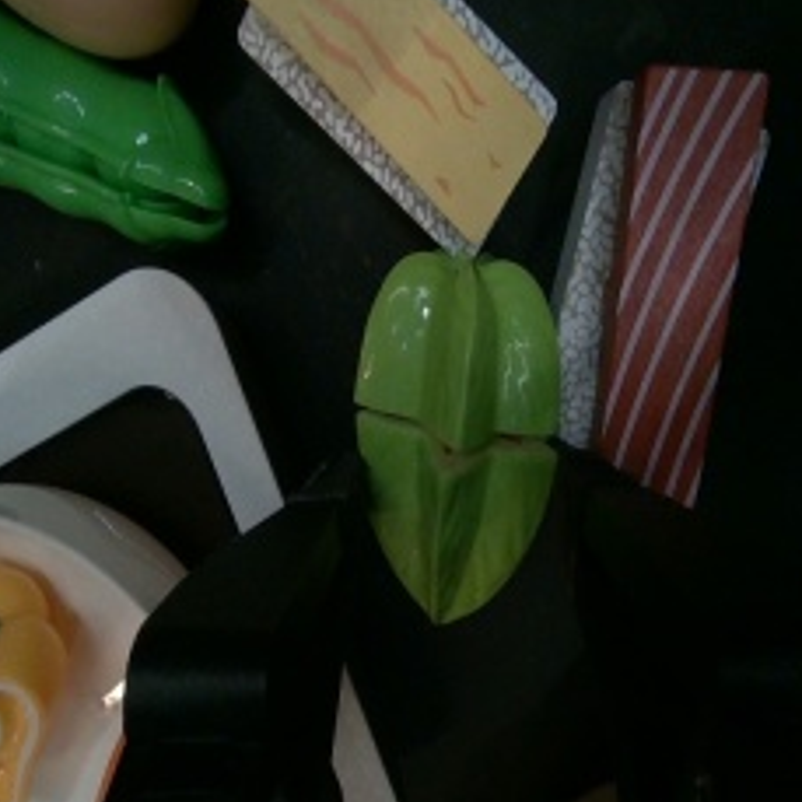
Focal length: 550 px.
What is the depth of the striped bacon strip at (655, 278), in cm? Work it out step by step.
True size ≈ 2.5 cm
Edges: (615, 273), (730, 289)
Size in pixels = sqrt((730 - 615)^2 + (289 - 273)^2) = 116 px
Depth = focal length * true size / size in pixels = 550 * 2.5 / 116 = 11.9 cm
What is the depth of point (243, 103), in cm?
14.9
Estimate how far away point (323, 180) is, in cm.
15.1
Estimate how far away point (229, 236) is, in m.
0.15
